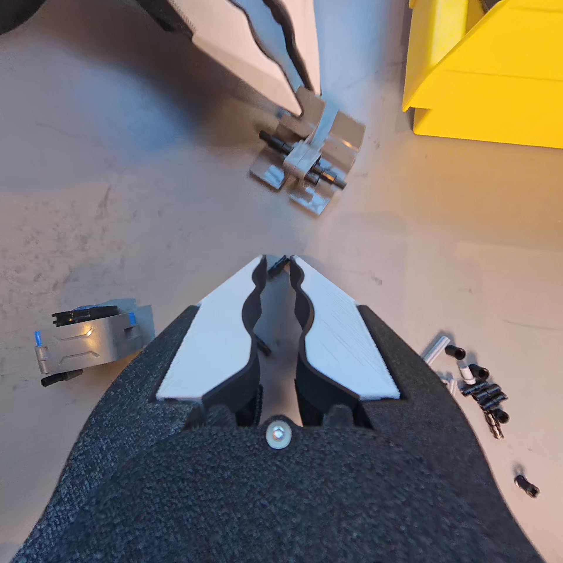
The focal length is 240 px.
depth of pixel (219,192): 15.9 centimeters.
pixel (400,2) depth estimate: 16.1 centimeters.
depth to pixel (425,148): 15.7 centimeters.
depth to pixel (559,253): 15.1 centimeters.
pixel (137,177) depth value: 16.0 centimeters.
